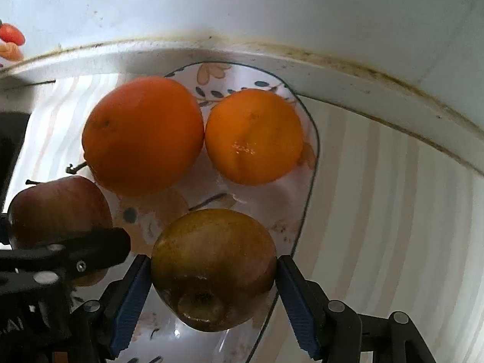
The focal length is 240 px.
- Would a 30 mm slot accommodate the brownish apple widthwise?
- no
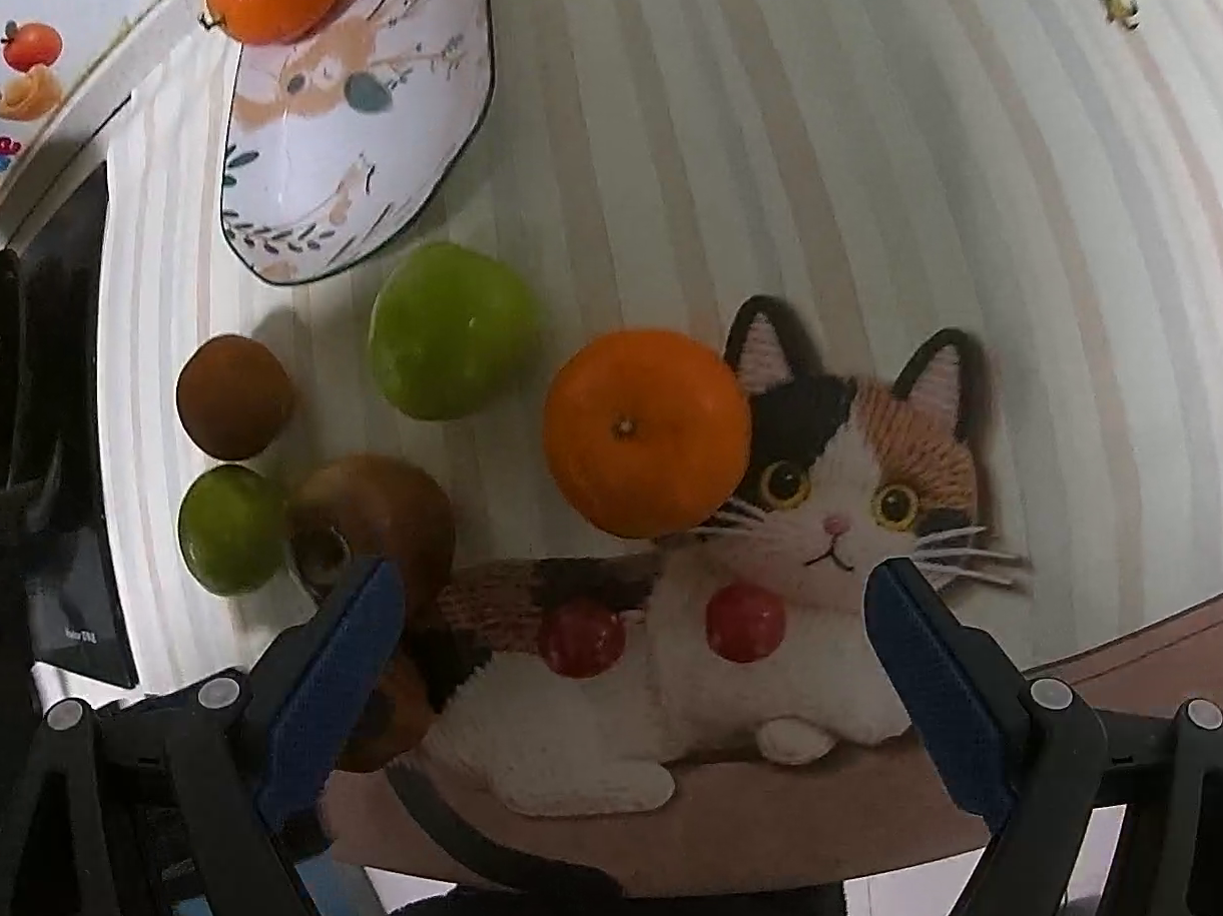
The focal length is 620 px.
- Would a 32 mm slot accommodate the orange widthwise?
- no
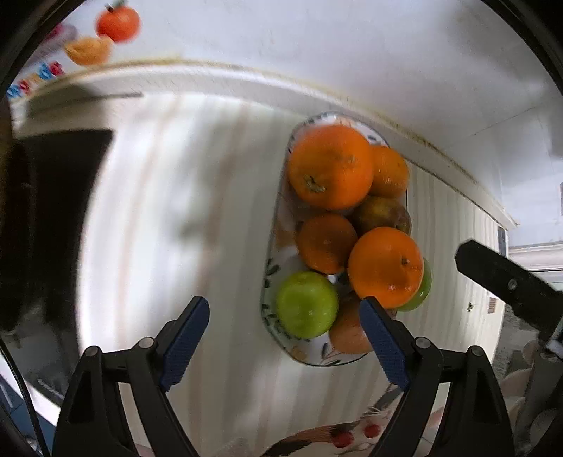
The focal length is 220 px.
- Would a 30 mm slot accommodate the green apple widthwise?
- no
